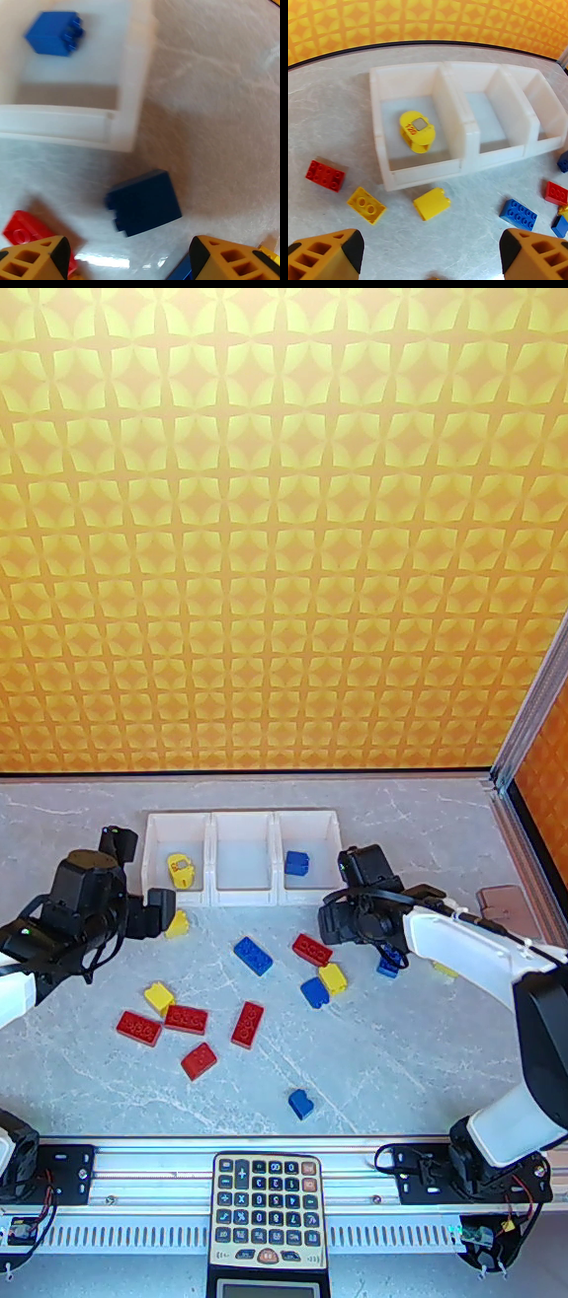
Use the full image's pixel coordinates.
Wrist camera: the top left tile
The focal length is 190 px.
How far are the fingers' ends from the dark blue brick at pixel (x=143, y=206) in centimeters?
approx. 2.4cm
